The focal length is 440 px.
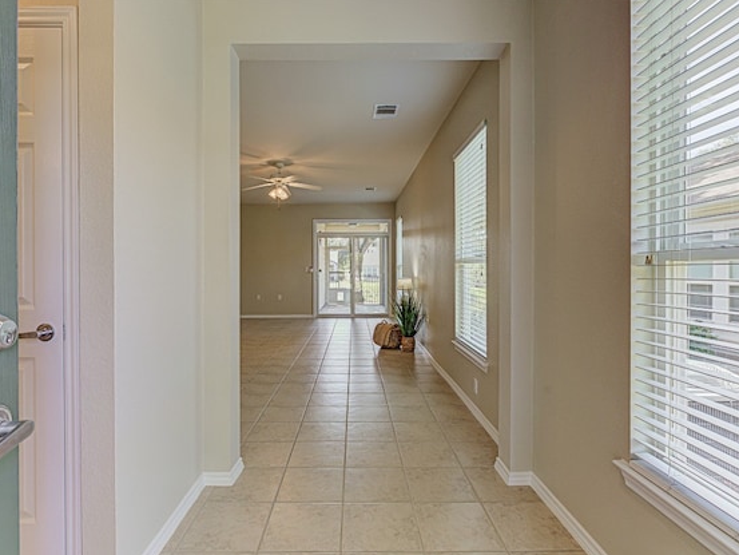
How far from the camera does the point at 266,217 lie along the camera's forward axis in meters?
9.98

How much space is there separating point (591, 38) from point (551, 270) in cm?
96

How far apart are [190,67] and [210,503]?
2.10m

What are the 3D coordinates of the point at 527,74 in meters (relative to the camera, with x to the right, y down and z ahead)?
(0.80, -1.03, 2.25)

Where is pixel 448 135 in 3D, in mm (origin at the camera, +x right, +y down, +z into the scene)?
(752, -1363, 4239)

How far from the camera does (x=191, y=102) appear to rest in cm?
209

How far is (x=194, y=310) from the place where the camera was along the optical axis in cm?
213

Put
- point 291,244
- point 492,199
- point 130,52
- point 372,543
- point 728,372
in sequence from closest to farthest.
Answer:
point 728,372
point 130,52
point 372,543
point 492,199
point 291,244

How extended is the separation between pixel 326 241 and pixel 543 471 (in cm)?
844

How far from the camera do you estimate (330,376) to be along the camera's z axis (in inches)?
182

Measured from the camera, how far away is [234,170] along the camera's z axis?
231cm

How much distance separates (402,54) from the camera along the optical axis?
7.73ft

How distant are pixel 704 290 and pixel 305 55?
2.11 m

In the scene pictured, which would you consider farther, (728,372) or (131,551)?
(131,551)

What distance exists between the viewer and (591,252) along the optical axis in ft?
5.71

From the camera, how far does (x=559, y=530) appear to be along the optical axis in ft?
6.26

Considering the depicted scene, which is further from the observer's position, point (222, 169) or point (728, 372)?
point (222, 169)

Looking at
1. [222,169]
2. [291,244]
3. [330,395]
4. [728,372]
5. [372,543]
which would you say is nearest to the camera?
[728,372]

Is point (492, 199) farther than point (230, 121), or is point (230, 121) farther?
point (492, 199)

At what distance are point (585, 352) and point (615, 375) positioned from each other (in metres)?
0.20

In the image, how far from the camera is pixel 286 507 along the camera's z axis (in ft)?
6.79

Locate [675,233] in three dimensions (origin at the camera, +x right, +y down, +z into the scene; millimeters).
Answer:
(929, -134, 1362)

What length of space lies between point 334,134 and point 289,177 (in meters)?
2.25
